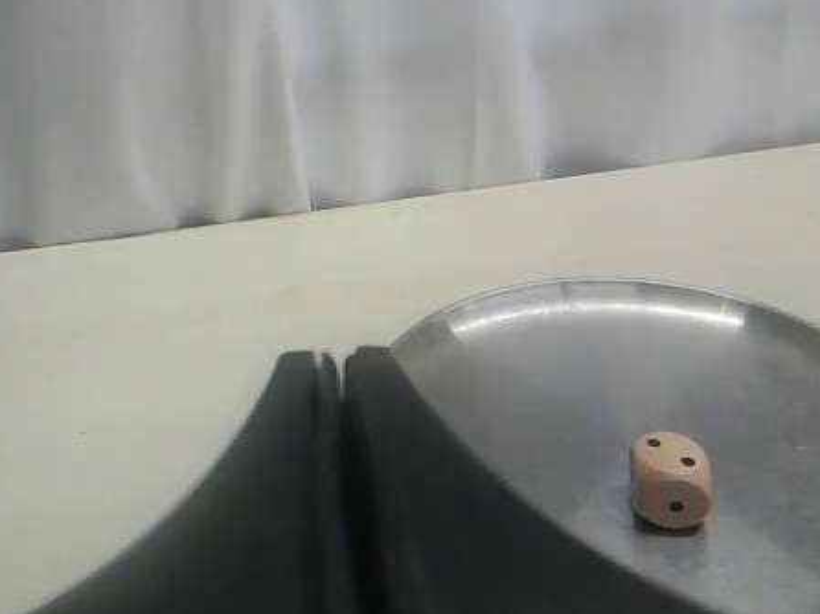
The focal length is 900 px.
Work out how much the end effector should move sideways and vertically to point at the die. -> 13.5 centimetres right and 15.9 centimetres down, roughly.
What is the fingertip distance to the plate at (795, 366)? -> It's 42.1 centimetres.
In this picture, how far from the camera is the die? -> 37.1 centimetres.
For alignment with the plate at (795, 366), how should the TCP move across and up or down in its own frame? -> It's 23.4 centimetres right and 16.5 centimetres down.
